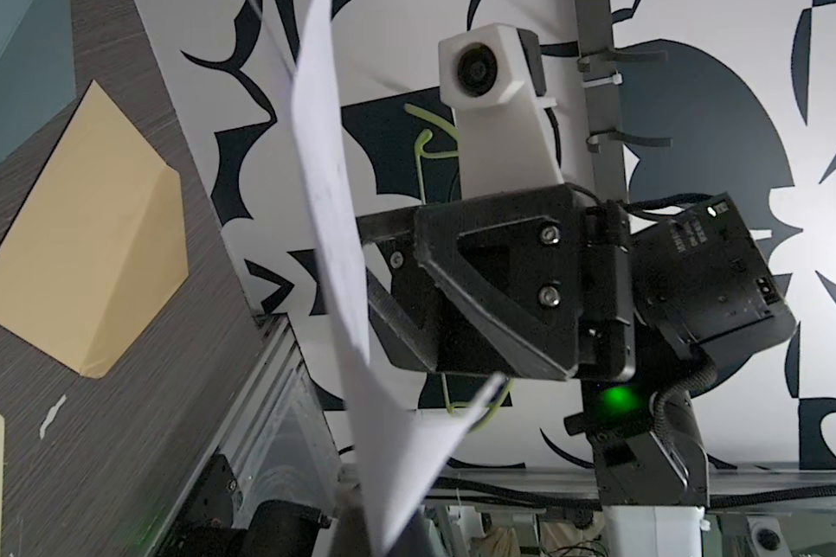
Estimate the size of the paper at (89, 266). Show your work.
Real size ≈ 21.4 cm
Edge pixels: (42, 350), (154, 151)
Size in the image = √((154 - 42)² + (350 - 151)²) = 228 px
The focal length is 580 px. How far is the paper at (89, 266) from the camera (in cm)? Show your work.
Depth = focal length · real size / size in the image = 580 · 21.4 / 228 = 54.4 cm
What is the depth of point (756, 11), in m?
0.53
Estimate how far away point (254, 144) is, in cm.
70.4
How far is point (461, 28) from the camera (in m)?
0.59
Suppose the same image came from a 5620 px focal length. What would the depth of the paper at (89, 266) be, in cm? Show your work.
Depth = focal length · real size / size in the image = 5620 · 21.4 / 228 = 527.5 cm
